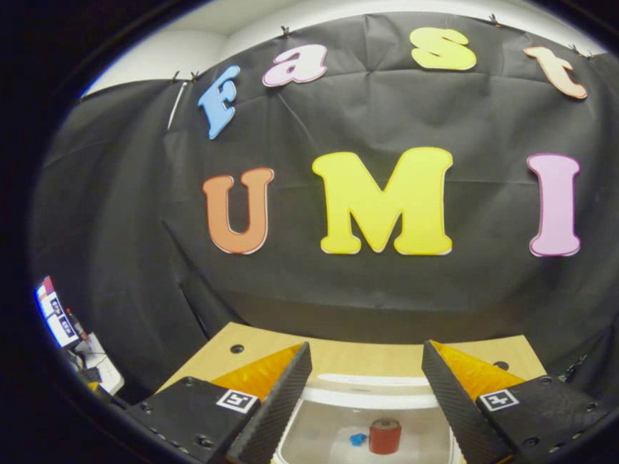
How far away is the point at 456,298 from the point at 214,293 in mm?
859

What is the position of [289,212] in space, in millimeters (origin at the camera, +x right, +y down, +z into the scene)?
(-57, -61, 636)

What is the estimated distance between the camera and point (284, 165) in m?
0.625

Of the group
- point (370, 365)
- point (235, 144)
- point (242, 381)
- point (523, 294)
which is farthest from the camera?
point (235, 144)

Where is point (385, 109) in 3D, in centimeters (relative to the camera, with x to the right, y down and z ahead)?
(16.9, -36.6, 48.0)

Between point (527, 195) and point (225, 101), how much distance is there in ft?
3.329

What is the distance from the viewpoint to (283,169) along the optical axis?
62.7cm

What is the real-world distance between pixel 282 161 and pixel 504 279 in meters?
0.713

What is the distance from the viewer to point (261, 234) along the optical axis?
68.9cm

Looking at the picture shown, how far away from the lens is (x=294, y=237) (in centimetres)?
64.0

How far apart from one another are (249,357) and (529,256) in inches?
35.48

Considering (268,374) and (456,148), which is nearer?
(268,374)

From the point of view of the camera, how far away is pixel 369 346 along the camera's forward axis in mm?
635

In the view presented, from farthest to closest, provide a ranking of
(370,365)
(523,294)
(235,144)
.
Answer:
(235,144), (370,365), (523,294)

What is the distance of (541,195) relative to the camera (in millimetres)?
308

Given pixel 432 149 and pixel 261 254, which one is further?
pixel 261 254

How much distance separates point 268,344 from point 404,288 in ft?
1.677

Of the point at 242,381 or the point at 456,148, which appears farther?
the point at 456,148

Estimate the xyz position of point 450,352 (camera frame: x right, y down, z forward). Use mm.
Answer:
(80, 83, 98)

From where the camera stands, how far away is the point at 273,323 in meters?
0.760

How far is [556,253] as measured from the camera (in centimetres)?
29.8

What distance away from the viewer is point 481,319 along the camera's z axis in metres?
0.455

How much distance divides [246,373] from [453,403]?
10.6cm
